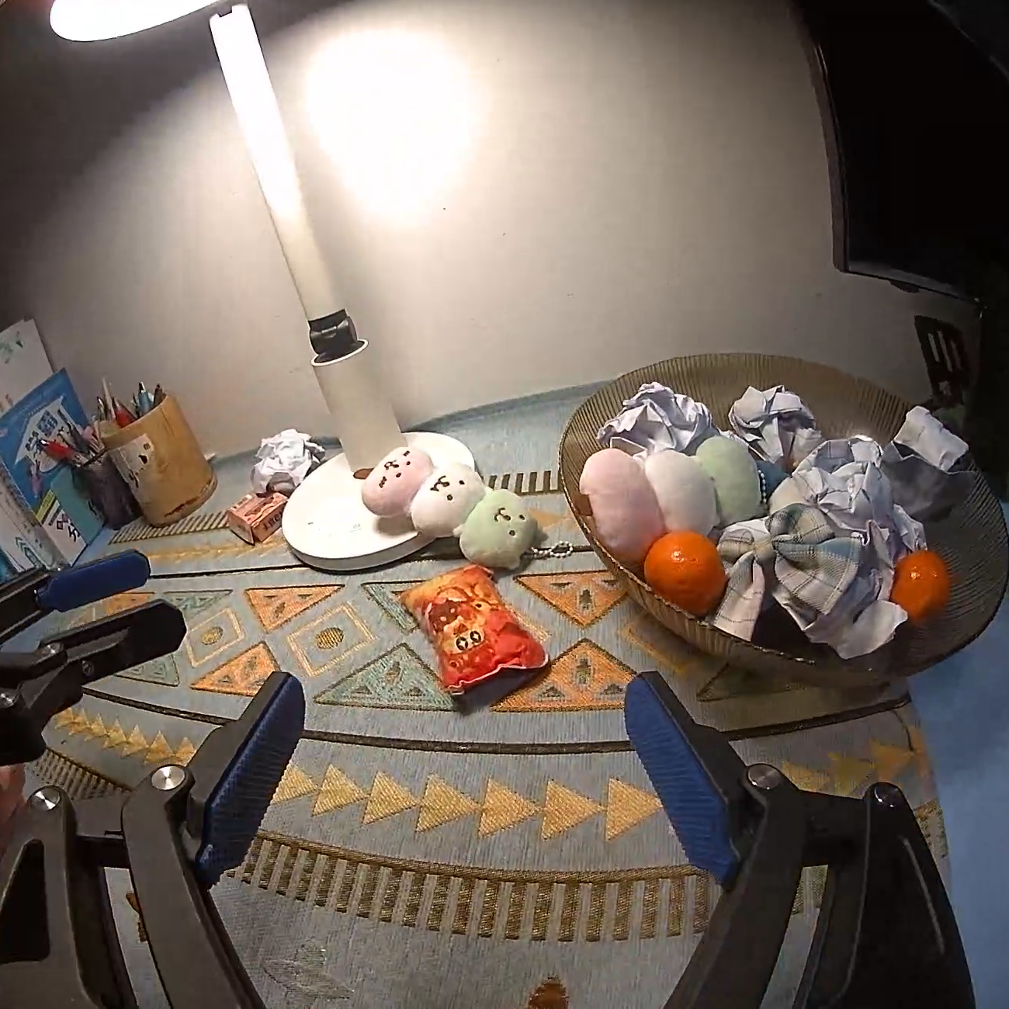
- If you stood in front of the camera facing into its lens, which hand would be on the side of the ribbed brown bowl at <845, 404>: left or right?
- Left.
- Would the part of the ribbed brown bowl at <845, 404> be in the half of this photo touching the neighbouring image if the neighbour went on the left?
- No.
